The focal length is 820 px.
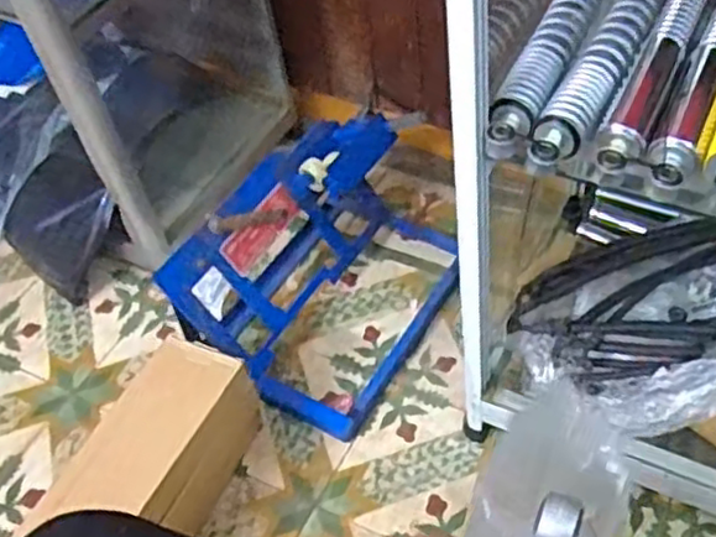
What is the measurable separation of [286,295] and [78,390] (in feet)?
1.029

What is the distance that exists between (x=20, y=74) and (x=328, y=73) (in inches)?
20.44

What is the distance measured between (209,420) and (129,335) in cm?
31.9

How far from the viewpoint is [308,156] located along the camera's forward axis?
3.726 feet

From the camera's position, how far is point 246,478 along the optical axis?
105.8cm

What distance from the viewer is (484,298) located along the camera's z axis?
0.834m

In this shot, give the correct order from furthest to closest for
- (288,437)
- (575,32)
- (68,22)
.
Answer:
(288,437) > (68,22) > (575,32)

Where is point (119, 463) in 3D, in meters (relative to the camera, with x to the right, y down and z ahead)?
(-0.257, 0.211, 0.920)

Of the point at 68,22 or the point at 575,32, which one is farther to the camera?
the point at 68,22

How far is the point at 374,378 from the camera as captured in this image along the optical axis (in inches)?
44.14

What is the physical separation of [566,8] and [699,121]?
7.47 inches

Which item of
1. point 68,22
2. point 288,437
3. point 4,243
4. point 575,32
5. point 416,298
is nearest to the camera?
point 575,32

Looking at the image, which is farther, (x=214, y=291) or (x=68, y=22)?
(x=214, y=291)

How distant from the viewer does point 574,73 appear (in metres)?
0.708

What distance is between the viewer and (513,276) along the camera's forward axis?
1003 millimetres

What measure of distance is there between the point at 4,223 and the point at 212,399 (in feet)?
1.753

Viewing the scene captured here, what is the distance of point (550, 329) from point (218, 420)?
400 mm

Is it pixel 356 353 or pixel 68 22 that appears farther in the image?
pixel 356 353

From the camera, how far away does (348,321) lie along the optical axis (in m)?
1.193

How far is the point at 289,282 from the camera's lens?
1255 millimetres

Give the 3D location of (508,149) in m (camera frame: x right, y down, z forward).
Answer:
(0.125, -0.099, 0.672)

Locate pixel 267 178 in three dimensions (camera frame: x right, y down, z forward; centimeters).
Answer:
(-11.9, -12.0, 111.6)

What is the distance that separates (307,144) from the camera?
1144mm
